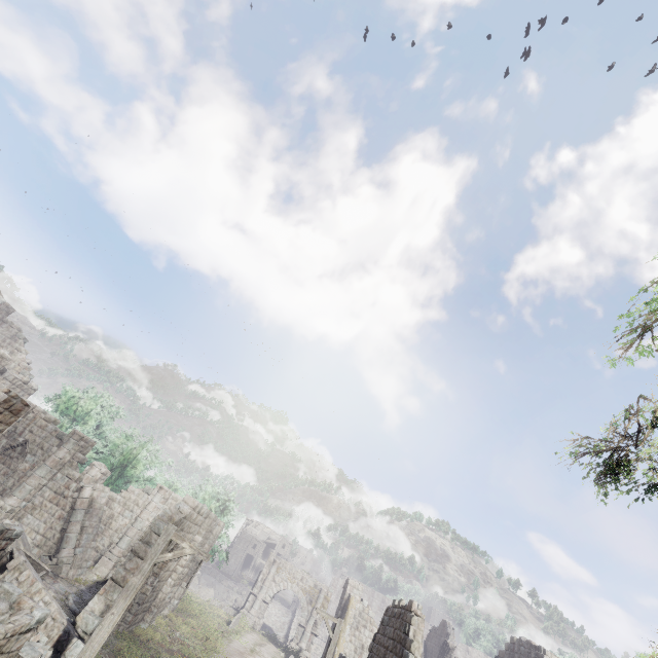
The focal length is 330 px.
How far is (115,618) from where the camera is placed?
8.16m

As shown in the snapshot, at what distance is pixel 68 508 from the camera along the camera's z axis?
65.3ft

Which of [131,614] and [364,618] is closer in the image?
[131,614]

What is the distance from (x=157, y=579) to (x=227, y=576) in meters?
58.9

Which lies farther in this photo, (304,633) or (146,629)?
(304,633)

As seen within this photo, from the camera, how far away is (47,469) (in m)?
20.5

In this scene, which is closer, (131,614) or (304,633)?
(131,614)

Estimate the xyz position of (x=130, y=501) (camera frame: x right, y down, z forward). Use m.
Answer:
(-14.97, 12.96, 24.75)

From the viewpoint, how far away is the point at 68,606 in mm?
14859

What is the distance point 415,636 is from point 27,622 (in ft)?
46.6

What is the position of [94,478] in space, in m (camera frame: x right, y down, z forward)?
(-17.84, 11.36, 24.98)

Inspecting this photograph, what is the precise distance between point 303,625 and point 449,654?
13.6 metres

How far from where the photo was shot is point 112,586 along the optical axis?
12688 millimetres

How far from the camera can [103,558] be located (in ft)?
72.3

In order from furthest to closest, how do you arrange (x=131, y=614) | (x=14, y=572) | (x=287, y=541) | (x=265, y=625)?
(x=287, y=541) > (x=265, y=625) > (x=131, y=614) > (x=14, y=572)

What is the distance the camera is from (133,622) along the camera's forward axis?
16.0 meters

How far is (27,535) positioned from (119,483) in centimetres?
1102

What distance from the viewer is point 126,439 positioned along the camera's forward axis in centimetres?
3145

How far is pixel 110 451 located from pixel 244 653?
19.8 meters

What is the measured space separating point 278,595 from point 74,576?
2352 inches

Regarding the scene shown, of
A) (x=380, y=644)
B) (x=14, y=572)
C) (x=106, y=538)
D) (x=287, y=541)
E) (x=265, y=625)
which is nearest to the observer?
(x=14, y=572)

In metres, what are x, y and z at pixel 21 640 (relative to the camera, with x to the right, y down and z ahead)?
(-6.96, 7.03, 7.43)

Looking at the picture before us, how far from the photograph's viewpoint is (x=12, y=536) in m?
12.2
